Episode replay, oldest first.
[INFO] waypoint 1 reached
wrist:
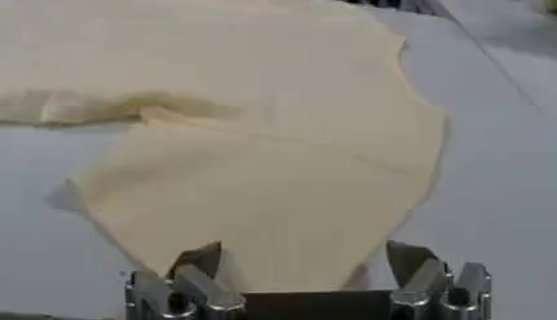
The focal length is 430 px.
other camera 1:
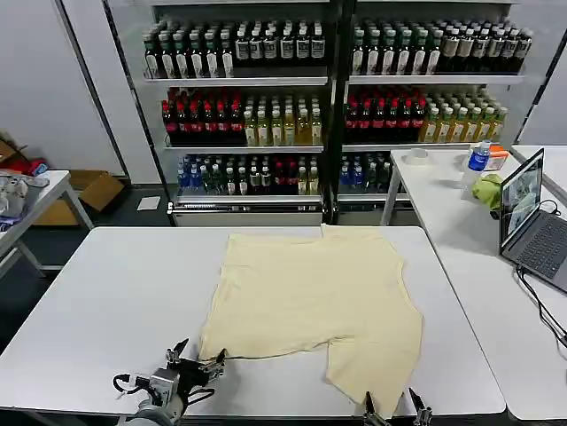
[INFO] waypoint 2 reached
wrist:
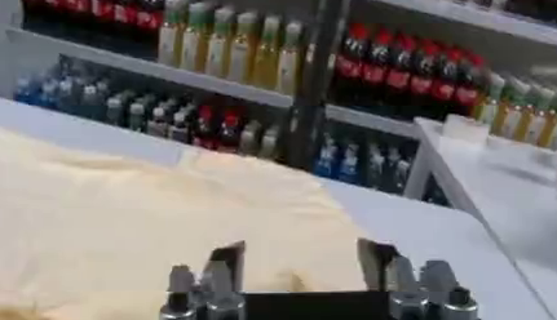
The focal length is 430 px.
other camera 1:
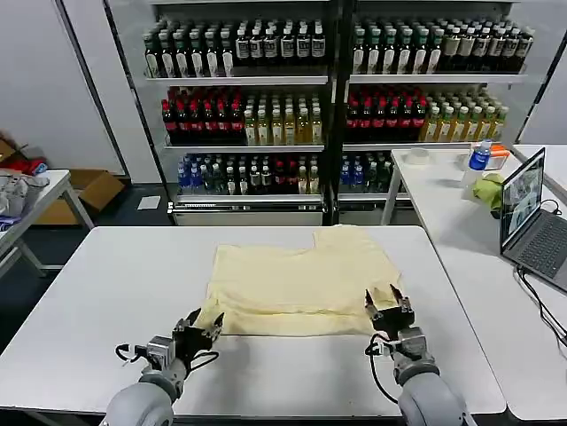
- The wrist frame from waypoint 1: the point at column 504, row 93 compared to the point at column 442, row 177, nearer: The point at column 442, row 177
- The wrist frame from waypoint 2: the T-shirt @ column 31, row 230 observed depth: 33.5 centimetres
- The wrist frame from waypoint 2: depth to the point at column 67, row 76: 144.2 centimetres
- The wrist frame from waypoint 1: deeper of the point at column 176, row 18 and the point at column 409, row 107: The point at column 176, row 18
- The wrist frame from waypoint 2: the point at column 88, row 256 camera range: 32.1 centimetres
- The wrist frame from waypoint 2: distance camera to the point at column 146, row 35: 129.9 centimetres
